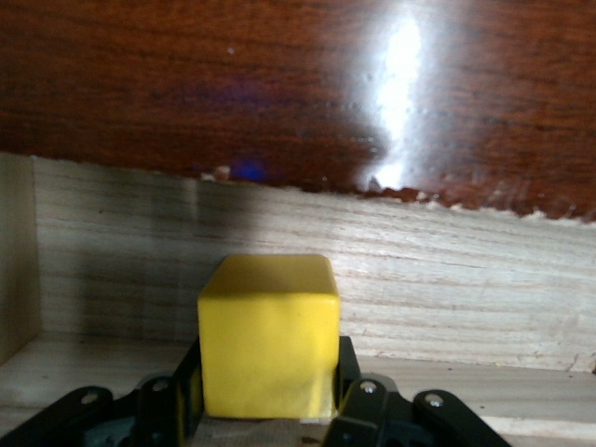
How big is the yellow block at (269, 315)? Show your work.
True size ≈ 6.6 cm
Endpoints: (269, 255), (269, 417)
Apparent size = 417 - 255 = 162 px
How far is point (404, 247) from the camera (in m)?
0.18
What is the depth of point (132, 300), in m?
0.17
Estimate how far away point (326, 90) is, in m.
0.07
